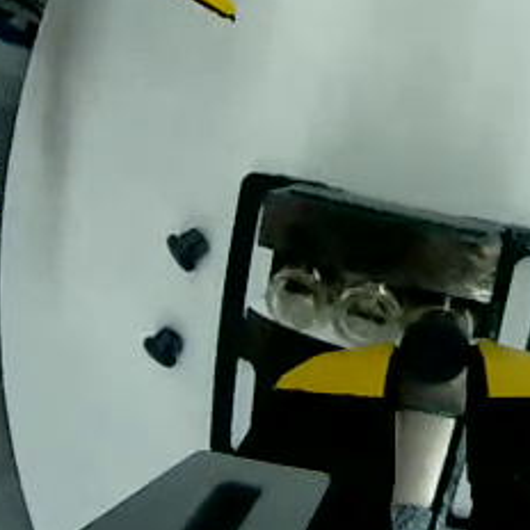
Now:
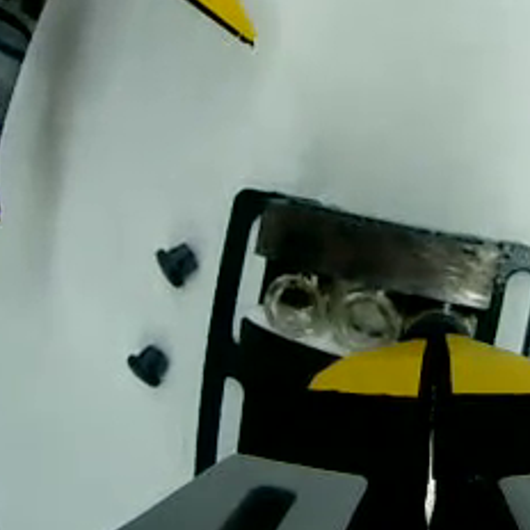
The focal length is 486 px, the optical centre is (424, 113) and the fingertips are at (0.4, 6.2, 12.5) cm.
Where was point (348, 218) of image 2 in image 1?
[349, 208]
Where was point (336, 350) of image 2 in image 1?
[339, 342]
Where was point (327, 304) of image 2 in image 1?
[330, 296]
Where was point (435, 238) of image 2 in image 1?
[437, 230]
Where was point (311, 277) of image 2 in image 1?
[313, 271]
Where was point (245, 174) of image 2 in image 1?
[251, 157]
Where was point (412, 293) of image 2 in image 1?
[413, 286]
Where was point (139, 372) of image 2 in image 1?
[154, 353]
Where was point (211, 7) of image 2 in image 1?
out of view
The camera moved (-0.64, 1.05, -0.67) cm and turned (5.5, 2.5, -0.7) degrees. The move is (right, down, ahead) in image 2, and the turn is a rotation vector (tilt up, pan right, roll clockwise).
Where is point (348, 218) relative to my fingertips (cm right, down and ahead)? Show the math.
In image 1: (349, 208)
Lens distortion: small
Corrected for the turn = (349, 208) rotated by (-5.5, -2.5, 0.7) degrees = (324, 257)
Parallax in y = 257 - 218 = 39 px
Pixels from centre = 257 - 113 = 144 px
Depth = (focal length · move down - pixels from centre · move ahead) / parallax = (486 · 1.05 - 144 · (-0.67)) / 39 = (510.3 - (-96.48)) / 39 = 606.78 / 39 = 15.6 cm
Right of the camera = (x - centre x) · depth / focal length = (348 - 424) · 15.6 / 486 = -2.4 cm
Down from the camera = (y - centre y) · depth / focal length = (218 - 113) · 15.6 / 486 = 3.4 cm
Offset = (right, down, depth) - fingertips = (-2.4, 3.4, 15.6) - (0.4, 6.2, 12.5) = (-2.8, -2.8, 3.1) cm
Is that point where the fingertips would close? no
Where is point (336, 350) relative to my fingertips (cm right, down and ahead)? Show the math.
In image 1: (339, 342)
Lens distortion: large, but it mostly cancels out here
Corrected for the turn = (339, 342) rotated by (-5.5, -2.5, 0.7) degrees = (309, 403)
Parallax in y = 403 - 350 = 53 px
Pixels from centre = 403 - 113 = 290 px
Depth = (focal length · move down - pixels from centre · move ahead) / parallax = (486 · 1.05 - 290 · (-0.67)) / 53 = (510.3 - (-194.3)) / 53 = 704.6 / 53 = 13.3 cm
Right of the camera ≈ -2.7 cm
Down from the camera ≈ 7.2 cm
Offset = (right, down, depth) - fingertips = (-2.7, 7.2, 13.3) - (0.4, 6.2, 12.5) = (-3.1, 1.0, 0.8) cm
Is that point where the fingertips would close? maybe
